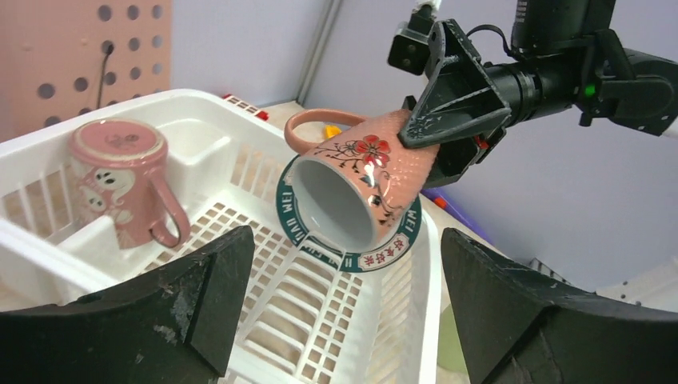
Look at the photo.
Q1. Tell me if the spot at pixel (400, 32) is nearer to the camera than 20 inches.
A) No
B) Yes
A1. B) Yes

Q2. Relative to the camera, is the spot at pixel (557, 206) nearer than the spot at pixel (23, 282)?
A) No
B) Yes
A2. A) No

Q3. Is the spot at pixel (377, 175) in excess of 16 inches from the lens?
A) Yes
B) No
A3. B) No

Q4. Distance of the spot at pixel (202, 28) from the lens?
A) 24 inches
B) 16 inches
A4. A) 24 inches

Q5. Give me the range from the camera to the spot at pixel (63, 218).
A) 14 inches
B) 8 inches
C) 46 inches
D) 26 inches
A5. A) 14 inches

Q6. Say the depth of the spot at pixel (30, 68).
A) 15 inches
B) 7 inches
A6. A) 15 inches

